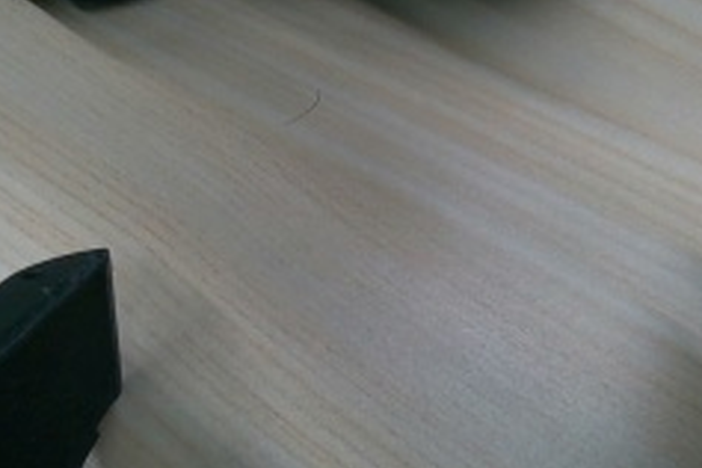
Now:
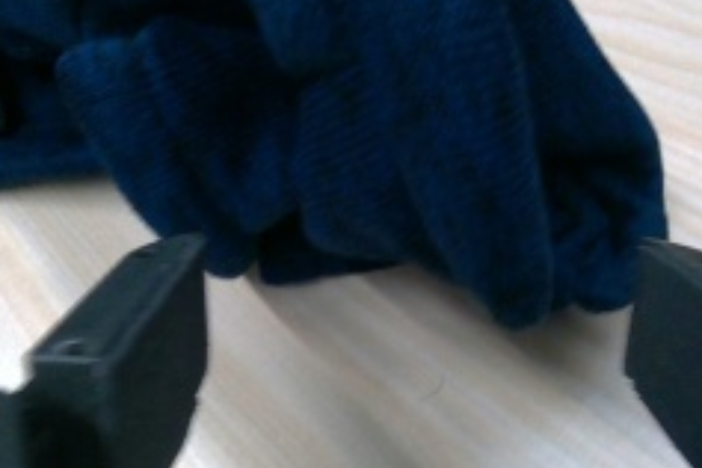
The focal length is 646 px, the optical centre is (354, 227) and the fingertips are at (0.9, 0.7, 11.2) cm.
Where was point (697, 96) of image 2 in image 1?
out of view
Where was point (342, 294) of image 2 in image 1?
[171, 8]
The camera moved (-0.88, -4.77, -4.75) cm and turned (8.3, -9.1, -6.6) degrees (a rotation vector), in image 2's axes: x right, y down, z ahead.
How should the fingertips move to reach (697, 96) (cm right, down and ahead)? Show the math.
In image 1: out of view, so can't triangulate
Estimated depth ≈ 22.6 cm
Right of the camera = (x - centre x) × depth / focal length = (697 - 354) × 22.6 / 646 = 12.0 cm
Down from the camera = (y - centre y) × depth / focal length = (96 - 227) × 22.6 / 646 = -4.6 cm
Offset = (right, down, depth) - fingertips = (12.0, -4.6, 22.6) - (0.9, 0.7, 11.2) = (11.1, -5.3, 11.4) cm
Between the fingers? no
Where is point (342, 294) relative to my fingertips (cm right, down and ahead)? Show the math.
In image 1: (171, 8)
Lens distortion: small
Without the rotation = (171, 8) rotated by (-8.3, 9.1, 6.6) degrees = (302, 100)
Parallax in y = 100 - 294 = -194 px
Pixels from centre = 100 - 227 = -127 px
Depth = (focal length × move down - pixels from centre × move ahead) / parallax = (646 × (-4.77) - (-127) × (-4.75)) / (-194) = (-3081.42 - 603.25) / (-194) = -3684.67 / (-194) = 19.0 cm
Right of the camera = (x - centre x) × depth / focal length = (342 - 354) × 19.0 / 646 = -0.4 cm
Down from the camera = (y - centre y) × depth / focal length = (294 - 227) × 19.0 / 646 = 2.0 cm
Offset = (right, down, depth) - fingertips = (-0.4, 2.0, 19.0) - (0.9, 0.7, 11.2) = (-1.3, 1.3, 7.8) cm
Between the fingers? no
